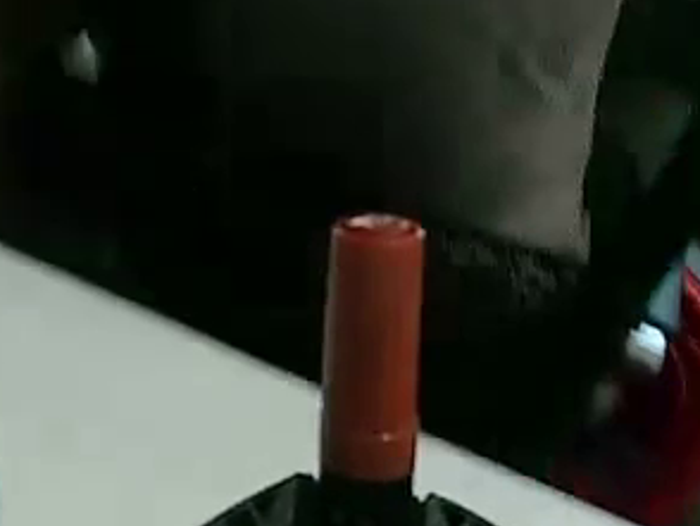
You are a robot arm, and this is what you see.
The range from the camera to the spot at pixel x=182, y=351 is 506 mm.
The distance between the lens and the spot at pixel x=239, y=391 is 498 mm.
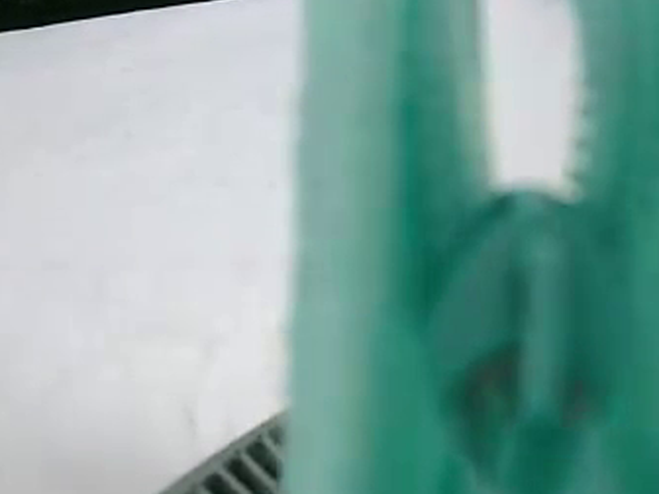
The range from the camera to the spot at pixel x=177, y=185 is 353 mm.
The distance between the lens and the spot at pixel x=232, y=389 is 284 mm.
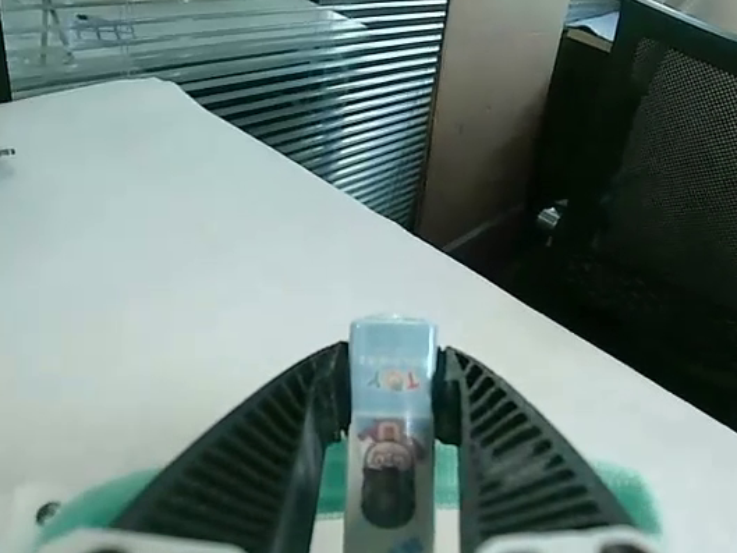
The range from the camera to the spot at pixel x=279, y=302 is 455 mm.
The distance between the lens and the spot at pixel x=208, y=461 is 97 mm.
